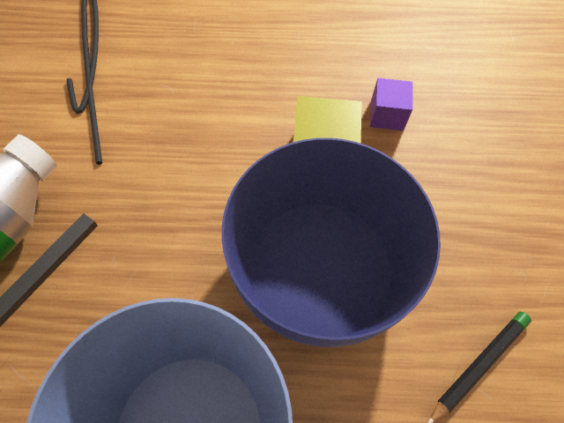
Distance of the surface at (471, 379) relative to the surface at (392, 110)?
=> 7 inches
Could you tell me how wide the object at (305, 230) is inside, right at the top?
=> 4 inches
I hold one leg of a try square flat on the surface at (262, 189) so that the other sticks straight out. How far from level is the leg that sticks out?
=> 9 deg
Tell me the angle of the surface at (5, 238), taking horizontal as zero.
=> 85 deg
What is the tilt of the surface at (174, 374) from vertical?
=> 90 deg
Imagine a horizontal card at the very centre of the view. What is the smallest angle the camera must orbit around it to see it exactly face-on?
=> 26 deg
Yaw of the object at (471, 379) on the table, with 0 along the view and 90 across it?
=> 45 deg
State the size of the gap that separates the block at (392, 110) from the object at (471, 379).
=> 6 inches
